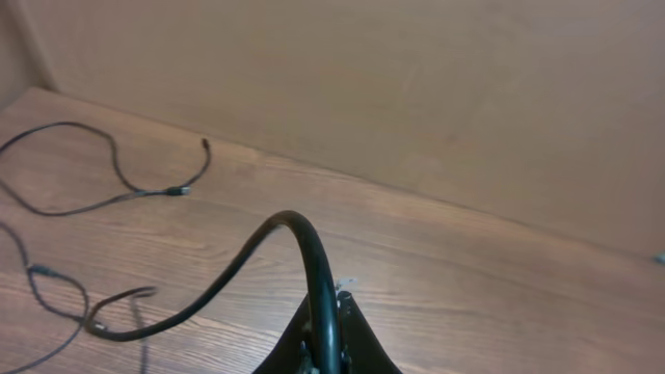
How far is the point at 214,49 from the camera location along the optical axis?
59.4 centimetres

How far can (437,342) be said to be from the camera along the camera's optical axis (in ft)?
2.010

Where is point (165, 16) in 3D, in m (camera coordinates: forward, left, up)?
(0.558, 0.281, 0.287)

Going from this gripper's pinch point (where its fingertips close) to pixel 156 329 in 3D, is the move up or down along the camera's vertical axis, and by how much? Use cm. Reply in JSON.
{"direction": "down", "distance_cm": 18.1}

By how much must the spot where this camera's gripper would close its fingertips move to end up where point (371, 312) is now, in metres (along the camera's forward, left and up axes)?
(0.519, -0.069, -0.192)

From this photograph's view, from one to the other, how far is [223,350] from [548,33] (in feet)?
2.243

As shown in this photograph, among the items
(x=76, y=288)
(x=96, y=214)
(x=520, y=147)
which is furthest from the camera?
(x=520, y=147)

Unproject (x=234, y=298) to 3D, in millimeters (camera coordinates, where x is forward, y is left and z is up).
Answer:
(566, 168, -186)

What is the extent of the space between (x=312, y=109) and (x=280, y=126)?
8.7 centimetres

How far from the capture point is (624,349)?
706mm

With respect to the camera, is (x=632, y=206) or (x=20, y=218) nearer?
(x=20, y=218)

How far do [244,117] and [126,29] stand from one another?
251mm

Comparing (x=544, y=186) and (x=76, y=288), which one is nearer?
(x=76, y=288)

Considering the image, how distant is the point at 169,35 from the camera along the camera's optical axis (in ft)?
1.919

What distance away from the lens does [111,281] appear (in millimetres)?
534

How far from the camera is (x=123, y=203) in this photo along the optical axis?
0.613 m

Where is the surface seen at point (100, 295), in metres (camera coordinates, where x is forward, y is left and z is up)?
(0.517, 0.362, -0.166)

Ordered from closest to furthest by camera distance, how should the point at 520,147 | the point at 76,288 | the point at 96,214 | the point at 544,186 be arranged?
the point at 76,288, the point at 96,214, the point at 520,147, the point at 544,186

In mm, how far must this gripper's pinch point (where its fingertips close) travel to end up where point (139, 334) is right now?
531

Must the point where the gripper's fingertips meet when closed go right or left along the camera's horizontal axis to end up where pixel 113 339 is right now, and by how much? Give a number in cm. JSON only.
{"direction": "left", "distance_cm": 32.1}

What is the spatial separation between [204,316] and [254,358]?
0.104 m

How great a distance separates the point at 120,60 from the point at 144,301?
1.481 ft

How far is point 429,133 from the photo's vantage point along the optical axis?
26.42 inches

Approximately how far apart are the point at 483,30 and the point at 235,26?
0.394 metres

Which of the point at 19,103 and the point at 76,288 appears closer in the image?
the point at 76,288

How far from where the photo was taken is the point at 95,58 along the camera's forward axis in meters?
0.643

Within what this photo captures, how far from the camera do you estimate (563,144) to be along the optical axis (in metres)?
0.646
